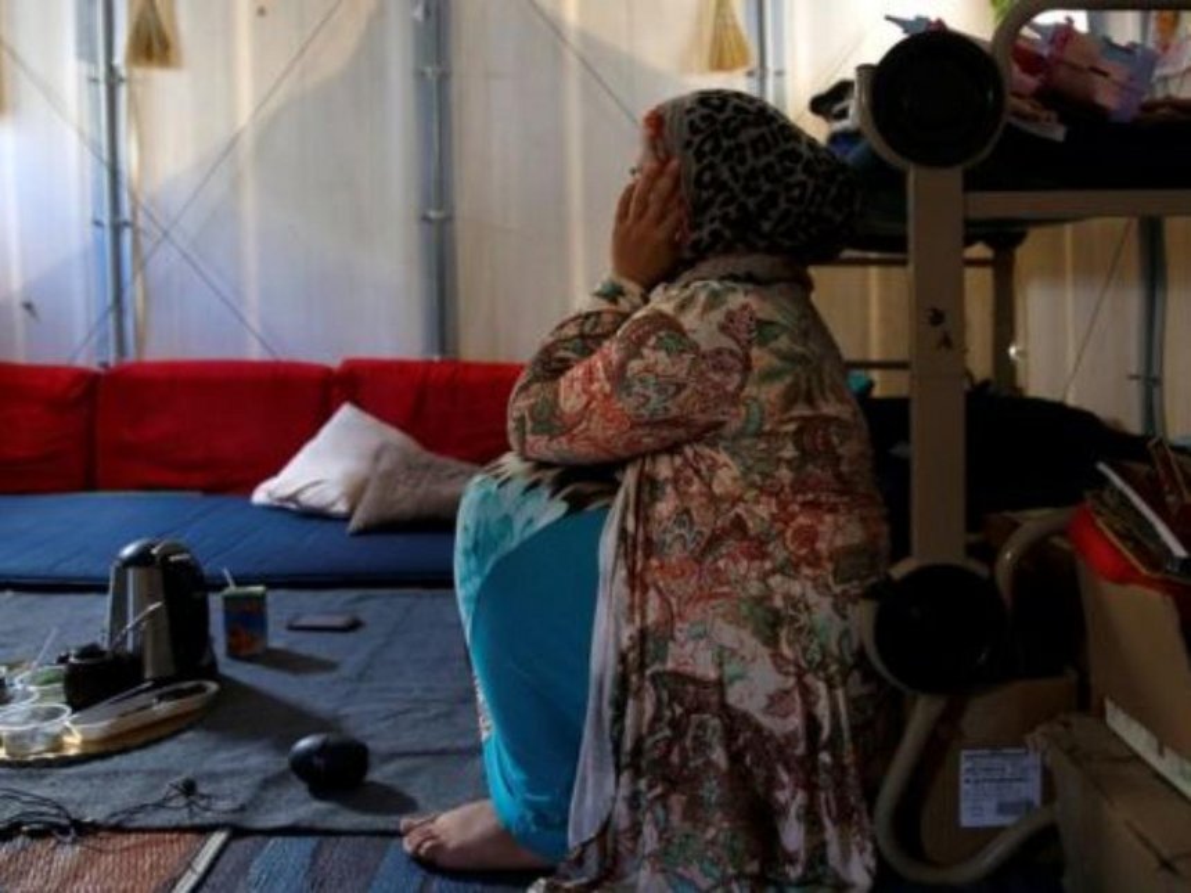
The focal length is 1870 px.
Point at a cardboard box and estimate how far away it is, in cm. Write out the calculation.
Location: (986, 764)
Edge pixels: (928, 859), (1044, 677)
Size in the image = sqrt((1044 - 928)^2 + (859 - 677)^2) = 216 px
Actual size: about 34.0 cm
Depth = focal length * actual size / size in the image = 1870 * 34.0 / 216 = 294.4 cm
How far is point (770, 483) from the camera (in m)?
2.857
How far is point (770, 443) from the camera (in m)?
2.858
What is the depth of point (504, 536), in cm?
292.4
